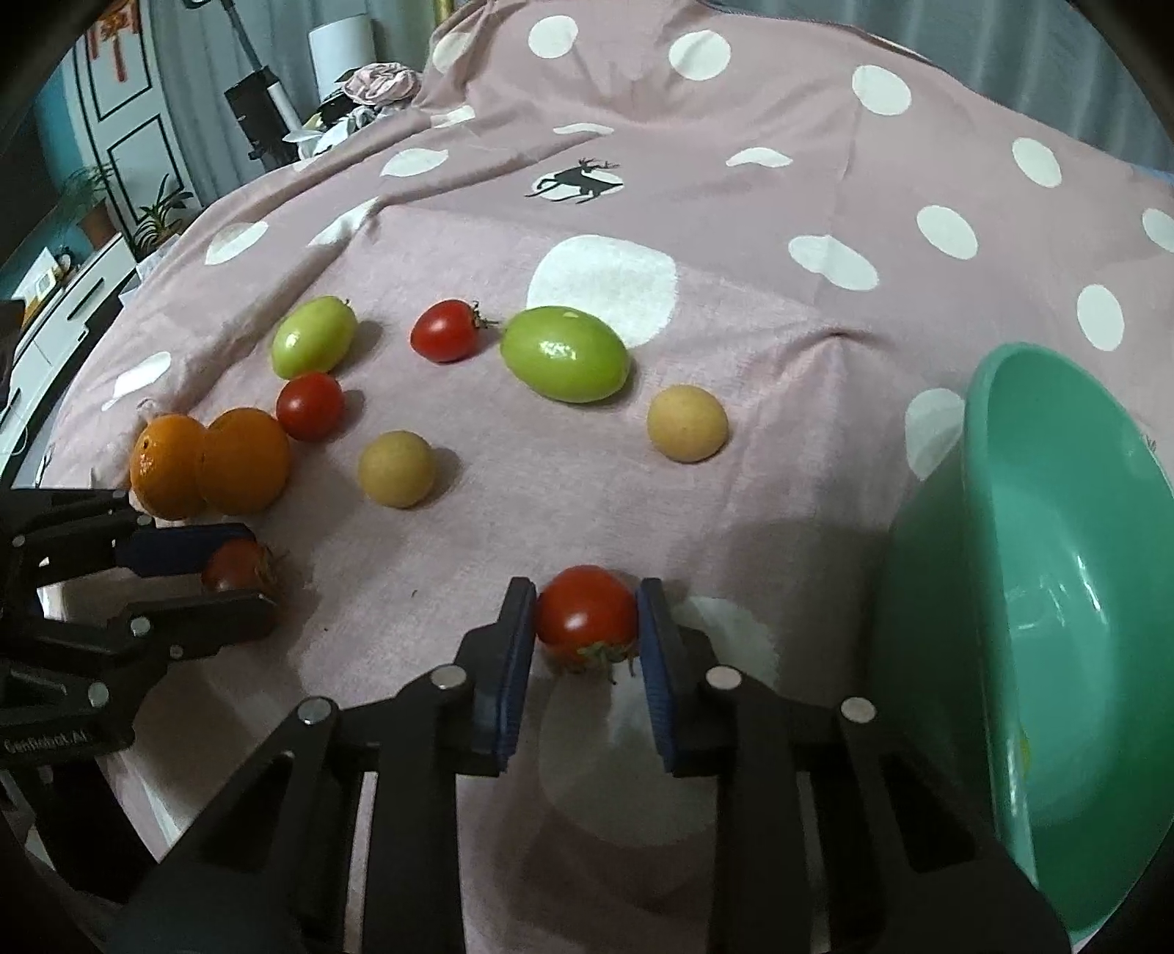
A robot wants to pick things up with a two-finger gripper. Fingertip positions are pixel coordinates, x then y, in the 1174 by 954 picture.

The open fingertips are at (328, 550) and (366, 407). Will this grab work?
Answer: No

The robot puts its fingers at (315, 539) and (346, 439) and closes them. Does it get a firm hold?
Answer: No

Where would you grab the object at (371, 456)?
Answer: [[397, 565], [423, 412]]

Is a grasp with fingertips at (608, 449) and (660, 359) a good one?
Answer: No

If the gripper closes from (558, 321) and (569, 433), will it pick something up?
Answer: Yes

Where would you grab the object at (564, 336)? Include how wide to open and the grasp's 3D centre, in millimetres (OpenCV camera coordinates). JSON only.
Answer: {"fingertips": [[475, 369], [645, 354]], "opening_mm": 70, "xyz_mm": [-12, -48, 178]}

